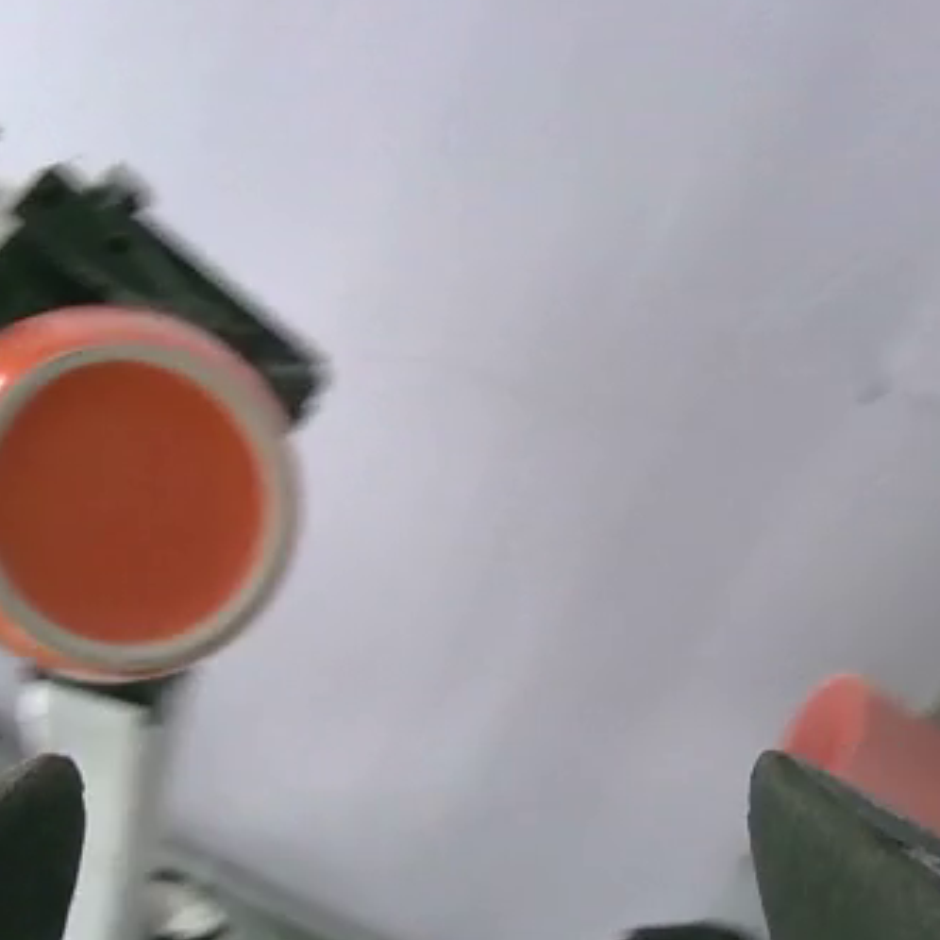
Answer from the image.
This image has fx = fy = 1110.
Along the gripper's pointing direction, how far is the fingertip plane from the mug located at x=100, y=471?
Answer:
about 6 cm
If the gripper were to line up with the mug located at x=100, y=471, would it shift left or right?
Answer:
left
